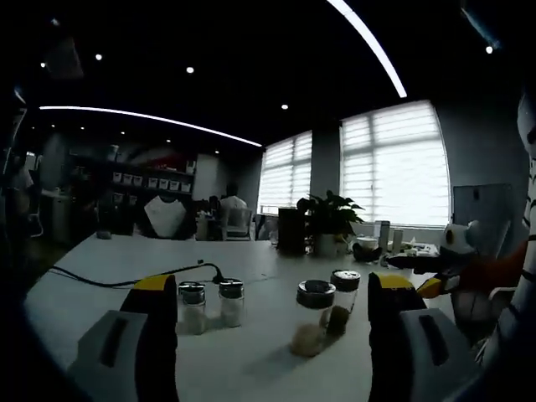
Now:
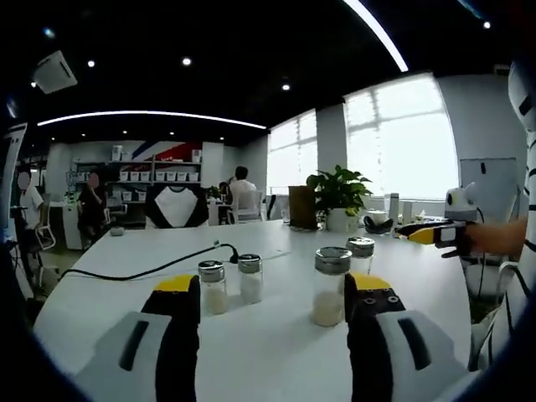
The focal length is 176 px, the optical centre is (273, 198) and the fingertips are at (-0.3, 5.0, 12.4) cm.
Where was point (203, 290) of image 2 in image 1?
[182, 309]
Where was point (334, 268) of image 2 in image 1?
[316, 303]
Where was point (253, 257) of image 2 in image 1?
[236, 281]
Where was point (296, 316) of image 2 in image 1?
[276, 345]
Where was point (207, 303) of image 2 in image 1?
[185, 323]
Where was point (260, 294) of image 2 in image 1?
[241, 319]
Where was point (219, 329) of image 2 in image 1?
[196, 349]
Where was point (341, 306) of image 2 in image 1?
[321, 339]
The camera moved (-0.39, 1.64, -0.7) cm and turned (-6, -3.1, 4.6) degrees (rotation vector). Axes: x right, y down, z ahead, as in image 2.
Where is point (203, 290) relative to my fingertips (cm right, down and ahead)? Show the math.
Same point in image 1: (182, 309)
Lens distortion: too large to triangulate
Depth ≈ 24.3 cm
Right of the camera ≈ -11.3 cm
Down from the camera ≈ 14.9 cm
Offset = (right, down, depth) - fingertips = (-11.3, 14.9, 24.3) - (-0.3, 5.0, 12.4) = (-11.0, 9.9, 11.9) cm
Between the fingers? no
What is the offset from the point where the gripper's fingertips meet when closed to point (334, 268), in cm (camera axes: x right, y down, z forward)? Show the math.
Same point in image 1: (316, 303)
Lens distortion: too large to triangulate
Depth ≈ 20.9 cm
Right of the camera ≈ 8.1 cm
Down from the camera ≈ 9.2 cm
Offset = (right, down, depth) - fingertips = (8.1, 9.2, 20.9) - (-0.3, 5.0, 12.4) = (8.4, 4.2, 8.5) cm
Between the fingers? no
